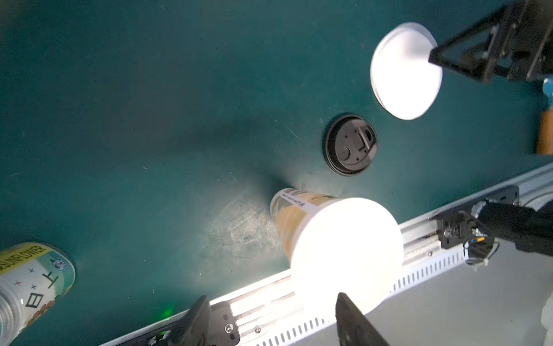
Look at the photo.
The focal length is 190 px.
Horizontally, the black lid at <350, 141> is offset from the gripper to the right.
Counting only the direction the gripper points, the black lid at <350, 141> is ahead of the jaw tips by 0.230 metres.
